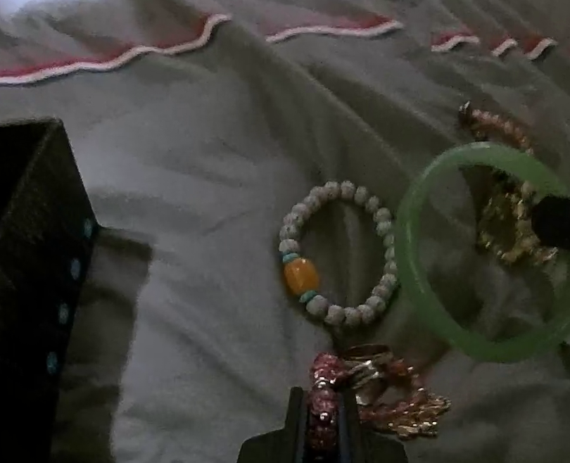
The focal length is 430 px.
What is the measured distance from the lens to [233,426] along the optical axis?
0.139 metres

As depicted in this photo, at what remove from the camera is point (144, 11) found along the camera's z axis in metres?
0.335

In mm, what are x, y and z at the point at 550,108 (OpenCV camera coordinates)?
(196, -102, 277)

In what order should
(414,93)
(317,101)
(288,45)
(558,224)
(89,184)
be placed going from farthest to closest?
(288,45)
(414,93)
(317,101)
(89,184)
(558,224)

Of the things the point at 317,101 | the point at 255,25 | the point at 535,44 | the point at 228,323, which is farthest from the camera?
the point at 535,44

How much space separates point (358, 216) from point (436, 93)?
12.4cm

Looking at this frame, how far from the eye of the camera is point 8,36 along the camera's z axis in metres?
0.295

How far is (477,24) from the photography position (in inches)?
14.59

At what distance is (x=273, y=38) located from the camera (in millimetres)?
300

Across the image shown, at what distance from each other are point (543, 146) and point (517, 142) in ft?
0.075

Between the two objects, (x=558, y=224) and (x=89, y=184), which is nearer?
(x=558, y=224)

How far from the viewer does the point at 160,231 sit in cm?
19.4

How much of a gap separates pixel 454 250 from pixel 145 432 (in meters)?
0.163

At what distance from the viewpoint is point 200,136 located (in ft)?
0.755

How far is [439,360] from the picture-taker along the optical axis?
0.174 meters

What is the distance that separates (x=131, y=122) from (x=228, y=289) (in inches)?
5.20

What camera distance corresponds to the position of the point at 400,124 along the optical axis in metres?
0.239

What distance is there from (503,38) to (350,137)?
0.855 ft

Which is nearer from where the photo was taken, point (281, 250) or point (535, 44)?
point (281, 250)

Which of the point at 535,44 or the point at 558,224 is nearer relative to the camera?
the point at 558,224

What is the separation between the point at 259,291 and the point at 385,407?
0.225 ft

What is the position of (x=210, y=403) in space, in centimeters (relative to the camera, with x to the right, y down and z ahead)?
(-2.7, 6.0, 14.3)

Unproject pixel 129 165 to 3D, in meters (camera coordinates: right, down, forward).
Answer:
(-0.082, -0.037, 0.221)
